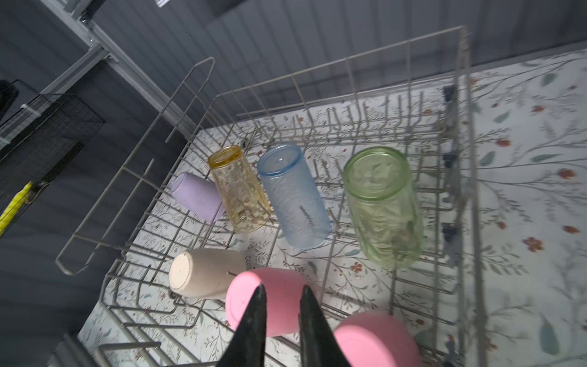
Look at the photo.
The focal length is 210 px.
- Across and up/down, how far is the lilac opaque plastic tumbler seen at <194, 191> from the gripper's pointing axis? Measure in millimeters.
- Left by 191 millimeters / down by 124 millimeters.
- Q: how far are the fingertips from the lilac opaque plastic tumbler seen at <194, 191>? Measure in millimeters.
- 384 millimeters.
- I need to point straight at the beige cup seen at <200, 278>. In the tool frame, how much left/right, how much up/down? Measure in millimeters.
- Left by 126 millimeters / down by 170 millimeters.
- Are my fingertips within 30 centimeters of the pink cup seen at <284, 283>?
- Yes.
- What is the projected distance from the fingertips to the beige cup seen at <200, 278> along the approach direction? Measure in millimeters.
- 148 millimeters.
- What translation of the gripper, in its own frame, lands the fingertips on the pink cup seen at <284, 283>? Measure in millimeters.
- Left by 2 millimeters / down by 143 millimeters / forward by 120 millimeters.
